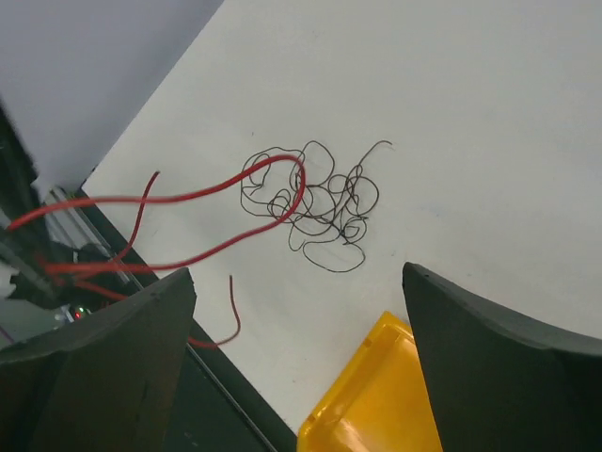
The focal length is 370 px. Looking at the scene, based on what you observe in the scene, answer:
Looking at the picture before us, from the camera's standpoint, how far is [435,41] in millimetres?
506

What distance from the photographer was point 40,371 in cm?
6.2

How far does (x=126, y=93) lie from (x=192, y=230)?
40.4cm

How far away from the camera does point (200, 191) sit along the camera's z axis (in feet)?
1.948

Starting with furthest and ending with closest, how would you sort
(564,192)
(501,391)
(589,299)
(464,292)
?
(564,192), (589,299), (464,292), (501,391)

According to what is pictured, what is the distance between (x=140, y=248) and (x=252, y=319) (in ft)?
0.843

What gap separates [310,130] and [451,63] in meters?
0.209

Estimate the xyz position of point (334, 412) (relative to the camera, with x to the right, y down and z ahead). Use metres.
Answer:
(0.032, 0.180, 0.362)

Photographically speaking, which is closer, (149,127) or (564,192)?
(564,192)

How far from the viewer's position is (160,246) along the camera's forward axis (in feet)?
1.949

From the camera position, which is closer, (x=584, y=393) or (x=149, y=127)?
(x=584, y=393)

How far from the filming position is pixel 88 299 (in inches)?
22.61

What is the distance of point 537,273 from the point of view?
369 millimetres

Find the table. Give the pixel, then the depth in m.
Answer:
(216,132), 0.626 m

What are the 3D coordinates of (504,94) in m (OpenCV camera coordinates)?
(0.247, -0.166, 0.443)

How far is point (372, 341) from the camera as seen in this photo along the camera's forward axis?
33.8 cm

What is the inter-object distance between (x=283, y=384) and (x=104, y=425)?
38.6 cm

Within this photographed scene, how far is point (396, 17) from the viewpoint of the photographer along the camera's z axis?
21.57 inches
